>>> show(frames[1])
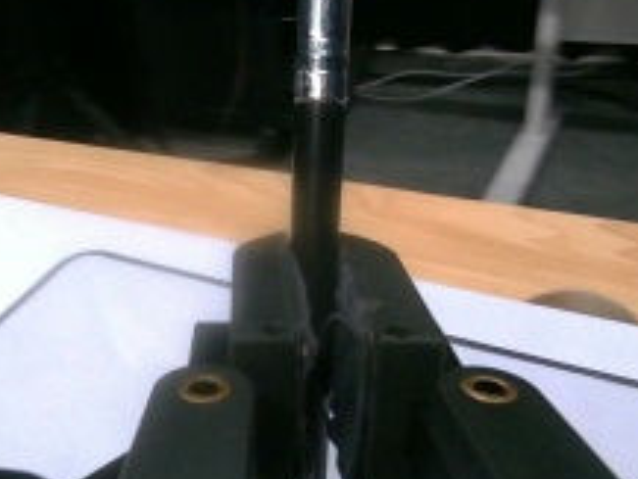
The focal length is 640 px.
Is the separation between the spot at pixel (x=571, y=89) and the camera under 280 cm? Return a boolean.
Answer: true
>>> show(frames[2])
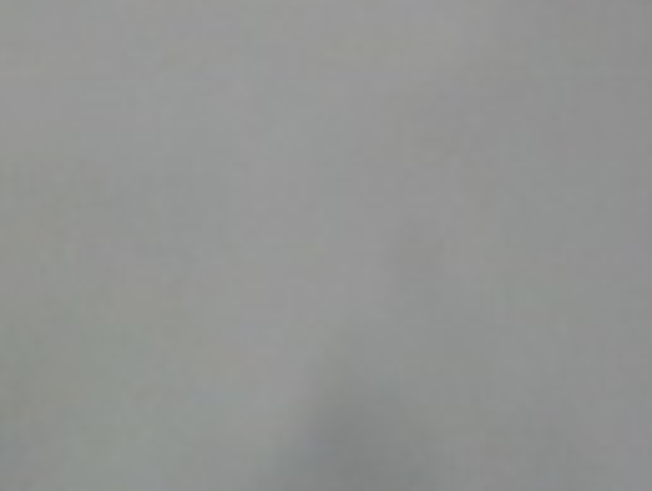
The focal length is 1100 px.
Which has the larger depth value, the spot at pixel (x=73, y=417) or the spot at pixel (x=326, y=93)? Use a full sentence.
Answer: Ranking the spot at pixel (x=73, y=417) and the spot at pixel (x=326, y=93) by depth, the farther comes out as the spot at pixel (x=326, y=93).
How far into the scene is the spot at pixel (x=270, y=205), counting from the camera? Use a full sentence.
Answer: The distance from the camera to the spot at pixel (x=270, y=205) is 21.0 cm.
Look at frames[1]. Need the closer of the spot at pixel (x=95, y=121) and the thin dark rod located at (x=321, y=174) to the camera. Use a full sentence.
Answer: The nearer to the camera, of the spot at pixel (x=95, y=121) and the thin dark rod located at (x=321, y=174), is the thin dark rod located at (x=321, y=174).
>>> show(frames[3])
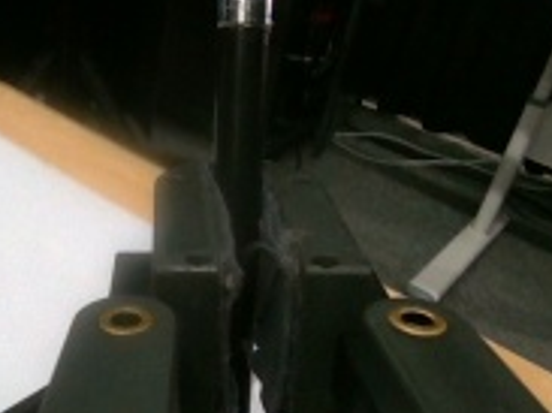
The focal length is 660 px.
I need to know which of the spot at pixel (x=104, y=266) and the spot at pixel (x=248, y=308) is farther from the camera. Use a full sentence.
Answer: As for the spot at pixel (x=104, y=266) and the spot at pixel (x=248, y=308), the farther away is the spot at pixel (x=104, y=266).
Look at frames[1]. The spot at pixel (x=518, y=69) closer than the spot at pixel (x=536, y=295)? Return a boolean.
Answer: false
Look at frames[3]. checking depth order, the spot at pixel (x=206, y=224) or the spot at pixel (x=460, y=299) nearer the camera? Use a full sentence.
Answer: The nearer to the camera, of the spot at pixel (x=206, y=224) and the spot at pixel (x=460, y=299), is the spot at pixel (x=206, y=224).
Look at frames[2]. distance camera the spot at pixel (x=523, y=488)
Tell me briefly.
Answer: The spot at pixel (x=523, y=488) sits 18.7 cm from the camera.
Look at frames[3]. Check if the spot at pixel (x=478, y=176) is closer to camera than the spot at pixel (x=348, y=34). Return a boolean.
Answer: false
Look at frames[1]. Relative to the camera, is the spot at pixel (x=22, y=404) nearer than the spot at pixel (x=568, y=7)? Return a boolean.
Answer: true
